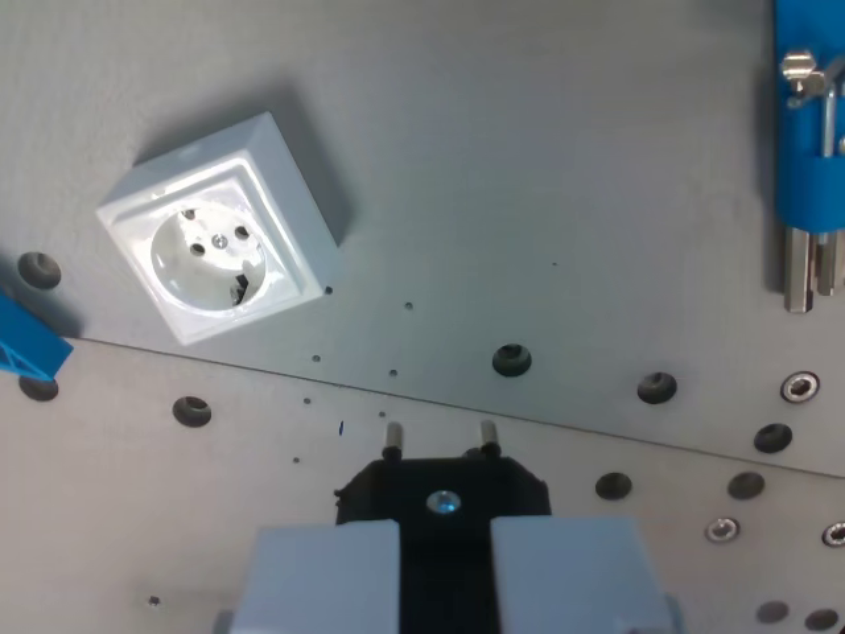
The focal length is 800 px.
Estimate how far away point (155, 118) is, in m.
0.32
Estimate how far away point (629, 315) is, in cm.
36.1
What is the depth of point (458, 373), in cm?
37.4
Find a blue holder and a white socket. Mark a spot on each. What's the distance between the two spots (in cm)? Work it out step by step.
Blue holder: pixel (811, 178), depth ≈ 30.9 cm
White socket: pixel (218, 227), depth ≈ 30.0 cm
Difference in the image plane ≈ 22.6 cm
Depth difference = 30.9 − 30.0 = 0.9 cm
Total distance = √(difference in the image plane² + depth difference²) = √(22.6² + 0.9²) = 22.6 cm
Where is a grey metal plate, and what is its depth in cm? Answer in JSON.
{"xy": [541, 172], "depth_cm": 32.8}
